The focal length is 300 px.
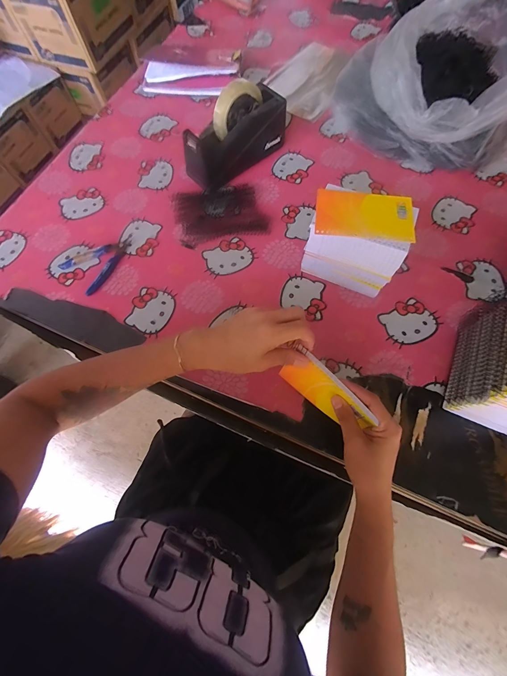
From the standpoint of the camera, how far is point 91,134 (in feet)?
2.206

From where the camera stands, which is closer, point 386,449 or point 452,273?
point 386,449

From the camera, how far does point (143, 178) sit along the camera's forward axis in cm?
61.5

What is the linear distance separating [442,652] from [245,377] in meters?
1.370

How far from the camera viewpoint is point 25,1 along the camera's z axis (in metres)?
1.388

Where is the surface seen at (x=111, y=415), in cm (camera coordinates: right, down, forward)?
(-61.9, 33.6, 131.7)

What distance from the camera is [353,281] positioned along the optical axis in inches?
18.92

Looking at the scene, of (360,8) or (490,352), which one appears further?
(360,8)

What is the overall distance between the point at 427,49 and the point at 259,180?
15.01 inches

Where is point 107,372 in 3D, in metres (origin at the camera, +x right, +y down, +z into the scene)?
(-0.171, 0.041, 0.354)

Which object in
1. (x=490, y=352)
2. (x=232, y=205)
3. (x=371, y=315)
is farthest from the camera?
(x=232, y=205)

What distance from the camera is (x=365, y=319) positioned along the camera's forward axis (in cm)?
48.7

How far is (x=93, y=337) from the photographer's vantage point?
1.584 ft

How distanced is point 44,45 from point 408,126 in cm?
201.7

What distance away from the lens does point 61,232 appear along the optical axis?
0.565 meters

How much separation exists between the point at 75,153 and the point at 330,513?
88.1cm

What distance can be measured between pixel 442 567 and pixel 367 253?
50.74 inches

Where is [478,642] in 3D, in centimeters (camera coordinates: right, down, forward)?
(78.1, 105.8, 104.8)

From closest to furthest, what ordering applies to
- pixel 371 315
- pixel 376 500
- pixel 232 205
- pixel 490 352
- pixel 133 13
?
pixel 376 500 → pixel 490 352 → pixel 371 315 → pixel 232 205 → pixel 133 13

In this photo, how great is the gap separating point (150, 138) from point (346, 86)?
0.437 metres

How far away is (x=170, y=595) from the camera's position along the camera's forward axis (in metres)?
0.223

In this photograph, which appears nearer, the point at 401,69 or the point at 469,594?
the point at 401,69

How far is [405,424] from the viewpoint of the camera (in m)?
0.427
